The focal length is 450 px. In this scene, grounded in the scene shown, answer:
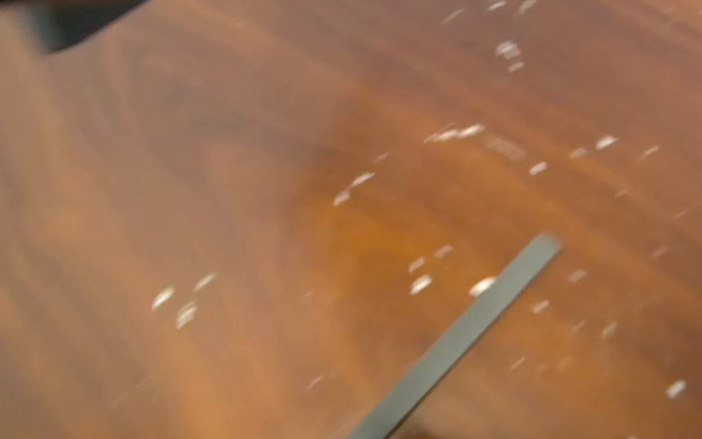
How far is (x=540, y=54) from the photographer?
5.55 inches

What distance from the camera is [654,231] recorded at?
0.354ft

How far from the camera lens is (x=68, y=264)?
0.588 ft

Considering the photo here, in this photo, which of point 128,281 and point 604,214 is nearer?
point 604,214

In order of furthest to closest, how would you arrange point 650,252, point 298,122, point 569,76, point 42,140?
1. point 42,140
2. point 298,122
3. point 569,76
4. point 650,252

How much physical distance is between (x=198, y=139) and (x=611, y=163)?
143 mm

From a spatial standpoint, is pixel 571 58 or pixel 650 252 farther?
pixel 571 58

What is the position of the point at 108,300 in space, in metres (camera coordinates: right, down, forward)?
(-0.079, 0.026, 0.167)

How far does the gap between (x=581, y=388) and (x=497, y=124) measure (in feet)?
0.252

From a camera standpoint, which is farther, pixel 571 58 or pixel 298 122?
pixel 298 122

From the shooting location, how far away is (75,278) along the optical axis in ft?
0.575

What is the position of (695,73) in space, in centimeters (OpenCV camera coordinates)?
(10.2, -4.1, 11.9)

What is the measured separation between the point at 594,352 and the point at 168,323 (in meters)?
0.129

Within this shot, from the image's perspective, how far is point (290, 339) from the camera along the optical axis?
0.448 feet

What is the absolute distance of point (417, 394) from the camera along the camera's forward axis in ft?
0.381

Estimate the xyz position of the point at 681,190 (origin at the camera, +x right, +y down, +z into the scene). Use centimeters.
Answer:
(9.0, -0.8, 10.9)

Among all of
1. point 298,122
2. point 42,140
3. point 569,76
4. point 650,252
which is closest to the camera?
point 650,252

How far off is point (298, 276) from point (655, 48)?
0.421 feet

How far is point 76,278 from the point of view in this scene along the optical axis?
17.6cm

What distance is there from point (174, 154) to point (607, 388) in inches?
6.37

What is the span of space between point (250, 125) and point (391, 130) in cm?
5.4

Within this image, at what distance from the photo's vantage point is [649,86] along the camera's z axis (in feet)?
0.404

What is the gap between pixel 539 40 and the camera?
5.63 inches
